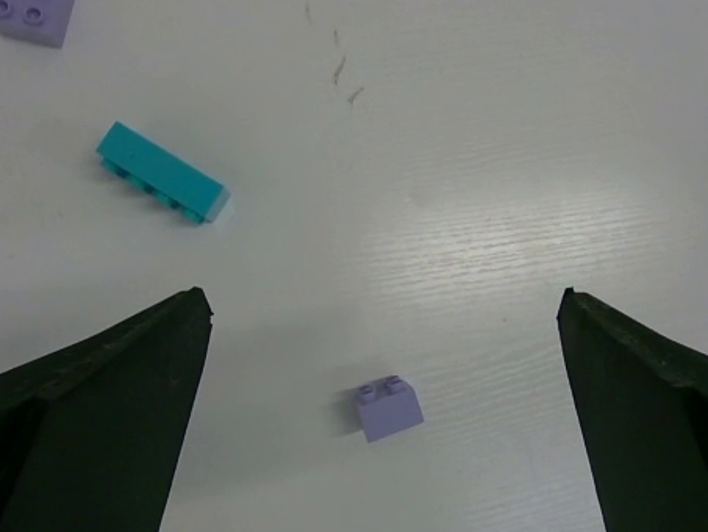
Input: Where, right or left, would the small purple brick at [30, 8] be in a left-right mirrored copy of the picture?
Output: right
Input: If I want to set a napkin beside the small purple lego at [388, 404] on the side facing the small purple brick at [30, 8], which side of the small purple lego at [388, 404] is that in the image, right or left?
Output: left
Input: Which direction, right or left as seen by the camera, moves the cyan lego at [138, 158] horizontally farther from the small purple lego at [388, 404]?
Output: left
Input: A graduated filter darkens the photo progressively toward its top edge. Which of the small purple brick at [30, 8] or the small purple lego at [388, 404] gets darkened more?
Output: the small purple brick
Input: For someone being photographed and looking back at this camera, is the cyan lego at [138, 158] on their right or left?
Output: right
